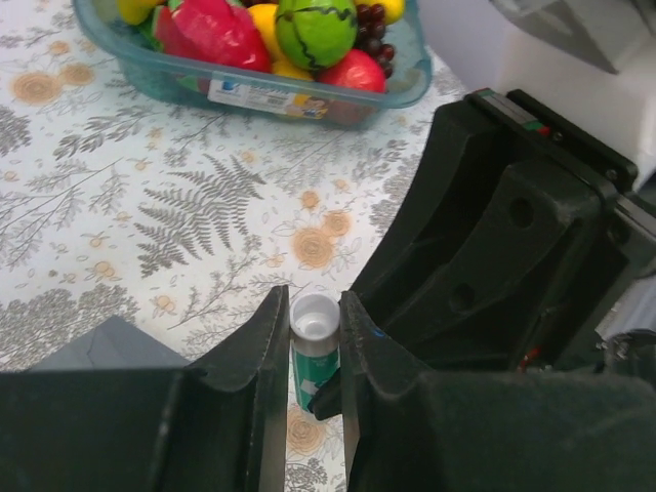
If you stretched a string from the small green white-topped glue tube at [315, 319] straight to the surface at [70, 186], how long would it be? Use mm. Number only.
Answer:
329
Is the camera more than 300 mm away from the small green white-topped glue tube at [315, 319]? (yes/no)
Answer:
No
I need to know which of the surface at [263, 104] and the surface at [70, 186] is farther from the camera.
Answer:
surface at [263, 104]
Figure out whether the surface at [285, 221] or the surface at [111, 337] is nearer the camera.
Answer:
surface at [111, 337]
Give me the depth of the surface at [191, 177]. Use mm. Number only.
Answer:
405
